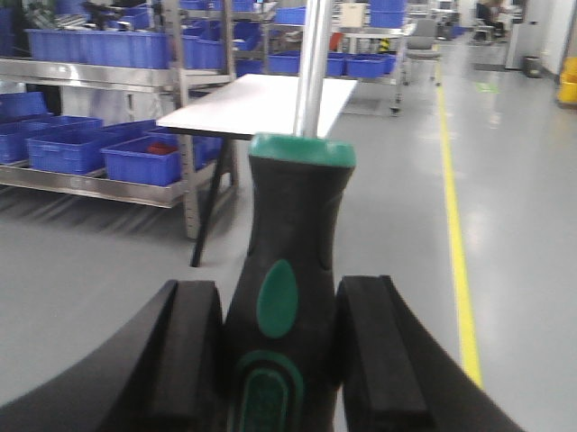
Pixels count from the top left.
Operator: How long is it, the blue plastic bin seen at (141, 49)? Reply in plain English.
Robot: Estimated 332 mm.
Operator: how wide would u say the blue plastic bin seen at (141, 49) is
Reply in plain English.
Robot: That'd be about 135 mm.
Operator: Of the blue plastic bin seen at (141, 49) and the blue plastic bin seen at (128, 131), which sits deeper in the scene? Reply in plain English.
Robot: It's the blue plastic bin seen at (128, 131).
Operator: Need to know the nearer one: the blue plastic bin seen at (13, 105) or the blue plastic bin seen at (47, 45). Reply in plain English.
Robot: The blue plastic bin seen at (47, 45), I think.
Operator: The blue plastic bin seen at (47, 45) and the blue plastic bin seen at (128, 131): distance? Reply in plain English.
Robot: Roughly 590 mm in a straight line.
